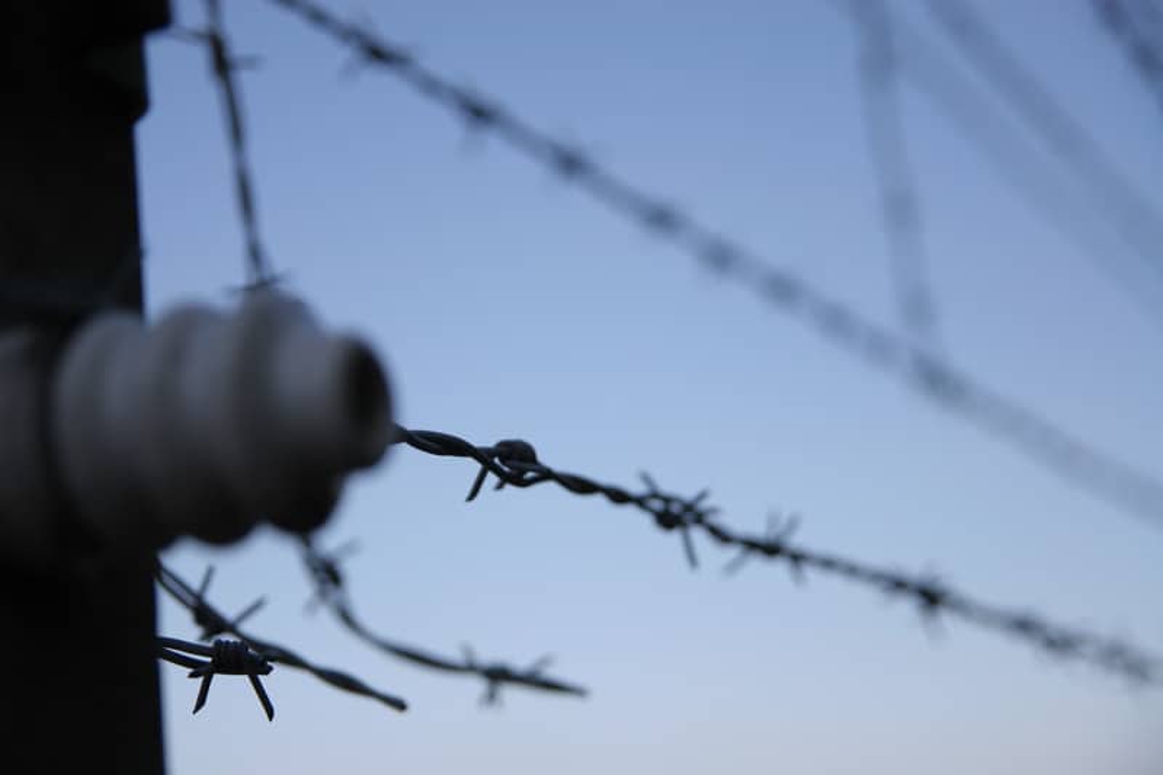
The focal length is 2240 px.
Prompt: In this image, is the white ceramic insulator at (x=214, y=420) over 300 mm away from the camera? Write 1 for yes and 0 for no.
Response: 1

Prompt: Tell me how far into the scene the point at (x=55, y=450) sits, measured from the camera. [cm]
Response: ~52.3 cm

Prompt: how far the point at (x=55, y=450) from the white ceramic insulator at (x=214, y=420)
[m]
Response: ~0.054 m

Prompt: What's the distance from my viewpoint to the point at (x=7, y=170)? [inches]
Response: ~22.7 in

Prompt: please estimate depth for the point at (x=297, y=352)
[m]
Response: ~0.488 m

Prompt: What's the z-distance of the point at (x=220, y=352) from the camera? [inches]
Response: ~19.4 in

